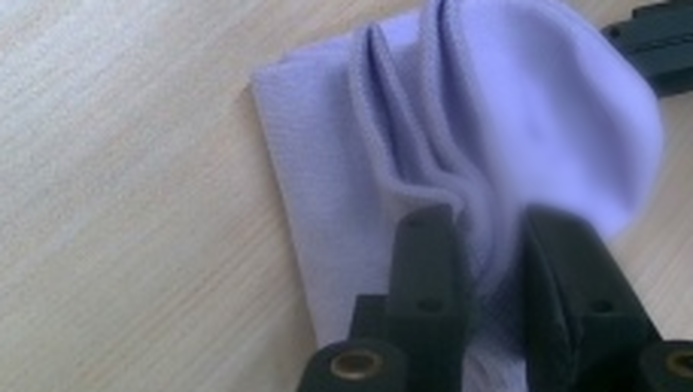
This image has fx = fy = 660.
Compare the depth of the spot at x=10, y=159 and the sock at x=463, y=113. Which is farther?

spot at x=10, y=159

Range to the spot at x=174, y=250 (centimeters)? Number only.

15.3

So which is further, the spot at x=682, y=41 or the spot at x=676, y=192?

spot at x=676, y=192

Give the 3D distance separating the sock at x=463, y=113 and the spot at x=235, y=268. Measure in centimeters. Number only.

7.3

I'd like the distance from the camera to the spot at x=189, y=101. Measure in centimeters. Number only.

15.6

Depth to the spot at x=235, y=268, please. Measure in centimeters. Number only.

15.8

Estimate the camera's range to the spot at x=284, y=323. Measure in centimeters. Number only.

16.1

